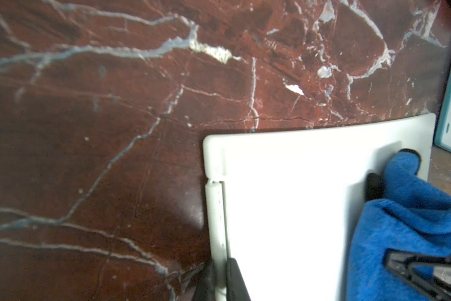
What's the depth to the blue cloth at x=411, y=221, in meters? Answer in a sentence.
It's about 0.126 meters away.
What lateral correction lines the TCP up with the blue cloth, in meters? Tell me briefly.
Should be 0.132 meters to the right.
